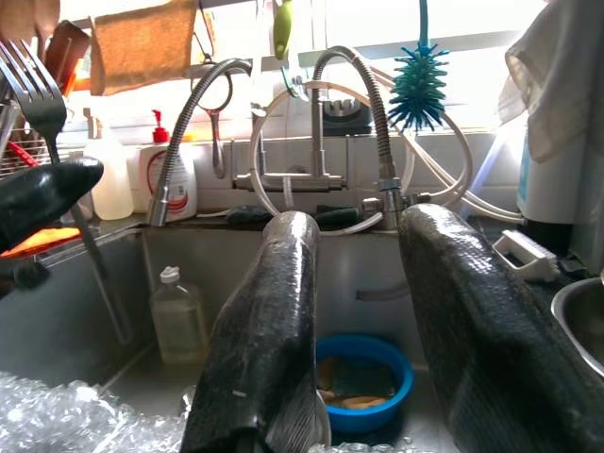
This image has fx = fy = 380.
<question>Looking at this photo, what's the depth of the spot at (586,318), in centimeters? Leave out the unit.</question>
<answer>22.7</answer>
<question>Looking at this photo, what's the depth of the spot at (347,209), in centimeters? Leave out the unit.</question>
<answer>53.4</answer>
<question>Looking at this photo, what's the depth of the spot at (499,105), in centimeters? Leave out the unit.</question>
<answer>48.9</answer>
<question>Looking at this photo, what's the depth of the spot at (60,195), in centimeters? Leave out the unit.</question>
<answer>19.3</answer>
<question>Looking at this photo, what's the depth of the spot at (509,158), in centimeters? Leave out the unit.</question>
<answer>49.1</answer>
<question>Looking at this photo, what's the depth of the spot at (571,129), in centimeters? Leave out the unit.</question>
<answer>35.4</answer>
